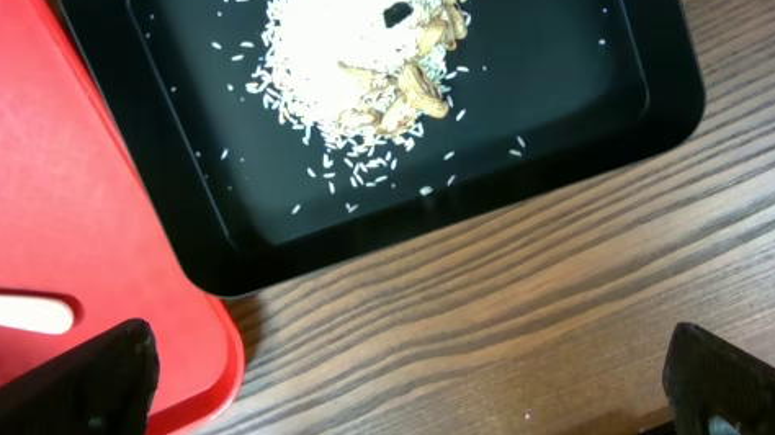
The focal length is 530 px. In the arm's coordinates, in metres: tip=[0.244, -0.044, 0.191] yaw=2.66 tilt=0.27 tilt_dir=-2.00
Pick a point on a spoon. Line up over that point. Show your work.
Spoon: pixel (31, 314)
Spot straight below the gripper: (417, 160)
Offset right in the image ≈ -0.229 m
Offset up in the image ≈ -0.096 m
Image right, in the arm's axes = (cos(yaw), sin(yaw)) = (cos(2.66), sin(2.66)) = (-0.886, 0.463)
Image up, in the arm's axes = (-sin(yaw), cos(yaw)) = (-0.463, -0.886)
Move = offset right × image right + offset up × image up = -0.229 × (-0.886, 0.463) + (-0.096) × (-0.463, -0.886) = (0.247, -0.021) m
Target = tip + move = (0.244, -0.044) + (0.247, -0.021) = (0.491, -0.065) m
Distance to move = √(0.247² + (-0.021)²) = 0.248 m
Lined up already (within 0.02 m)? 0.248 ≥ 0.02, so no
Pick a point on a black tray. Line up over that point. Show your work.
Black tray: pixel (599, 98)
Spot straight below the gripper: (417, 160)
Offset right in the image ≈ 0.096 m
Offset up in the image ≈ 0.034 m
Image right, in the arm's axes = (cos(yaw), sin(yaw)) = (cos(2.66), sin(2.66)) = (-0.886, 0.463)
Image up, in the arm's axes = (-sin(yaw), cos(yaw)) = (-0.463, -0.886)
Move = offset right × image right + offset up × image up = 0.096 × (-0.886, 0.463) + 0.034 × (-0.463, -0.886) = (-0.101, 0.014) m
Target = tip + move = (0.244, -0.044) + (-0.101, 0.014) = (0.143, -0.030) m
Distance to move = √((-0.101)² + 0.014²) = 0.102 m
Lined up already (within 0.02 m)? 0.102 ≥ 0.02, so no
